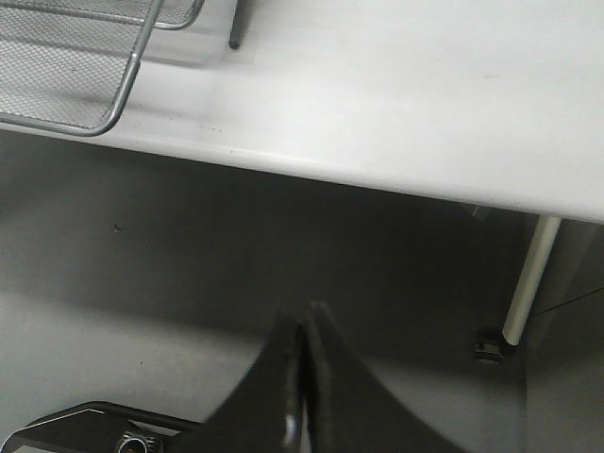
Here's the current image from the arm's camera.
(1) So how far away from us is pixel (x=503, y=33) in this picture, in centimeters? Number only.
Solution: 45.9
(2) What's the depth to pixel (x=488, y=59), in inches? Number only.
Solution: 17.6
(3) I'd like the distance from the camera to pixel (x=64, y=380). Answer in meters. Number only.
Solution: 1.016
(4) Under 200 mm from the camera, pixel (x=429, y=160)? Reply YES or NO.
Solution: NO
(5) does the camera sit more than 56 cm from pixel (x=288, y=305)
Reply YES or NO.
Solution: YES
